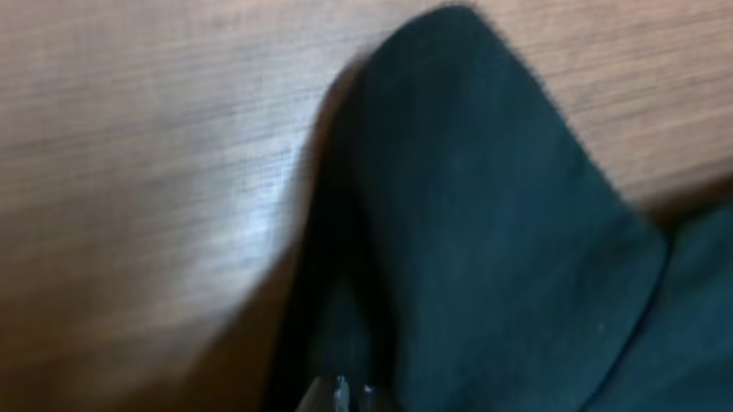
<question>So how far away from us is the point at (191, 309) in this picture? Give it in centimeters.</question>
<answer>17.6</answer>
<question>Measure how far the point at (91, 191) and the point at (246, 120) are from each other. Give it in centimeters.</question>
<answer>4.8</answer>
<question>The point at (91, 191) is less than 33 centimeters from camera, true?</question>
<answer>yes</answer>
<question>the camera and the point at (412, 322) less than 8 centimeters apart?</question>
<answer>no</answer>
<question>how far away is the point at (246, 120) from the camera in this shot
Give it in centimeters.</question>
<answer>18.3</answer>
<question>Between the point at (363, 19) and the point at (44, 140), how far is it? Give it in centimeters.</question>
<answer>10.2</answer>
<question>depth of the point at (363, 19)
Give it in centimeters.</question>
<answer>19.5</answer>
<question>How far does the camera sit from the point at (210, 197)? Give it in centimeters.</question>
<answer>17.9</answer>
